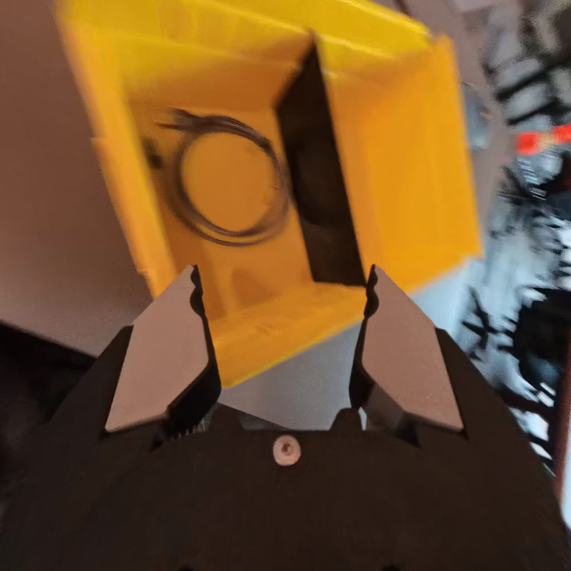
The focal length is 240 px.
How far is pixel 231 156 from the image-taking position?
223 millimetres

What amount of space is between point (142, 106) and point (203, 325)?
0.650 feet

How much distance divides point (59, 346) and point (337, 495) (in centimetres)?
36.2

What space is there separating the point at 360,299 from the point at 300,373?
0.112 meters

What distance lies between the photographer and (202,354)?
0.247ft

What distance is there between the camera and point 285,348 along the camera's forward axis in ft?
0.500

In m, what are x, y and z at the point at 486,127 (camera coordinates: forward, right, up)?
(0.461, 0.387, 0.303)

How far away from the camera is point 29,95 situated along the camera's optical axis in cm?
15.7

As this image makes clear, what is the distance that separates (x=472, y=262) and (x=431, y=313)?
2.160 metres

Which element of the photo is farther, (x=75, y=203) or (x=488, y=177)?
(x=488, y=177)

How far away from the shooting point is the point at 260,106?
225 mm

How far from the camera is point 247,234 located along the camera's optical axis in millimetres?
231

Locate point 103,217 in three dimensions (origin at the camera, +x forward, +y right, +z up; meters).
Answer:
(0.176, -0.133, 0.050)

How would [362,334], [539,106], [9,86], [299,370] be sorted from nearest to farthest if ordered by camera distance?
1. [362,334]
2. [9,86]
3. [299,370]
4. [539,106]

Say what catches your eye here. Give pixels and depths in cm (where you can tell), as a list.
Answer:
- coiled thin cable [228,185]
- yellow bin [401,154]: 26.8 cm

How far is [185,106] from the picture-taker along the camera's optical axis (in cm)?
19.8

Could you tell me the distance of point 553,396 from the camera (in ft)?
3.308

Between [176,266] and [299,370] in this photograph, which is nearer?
[176,266]
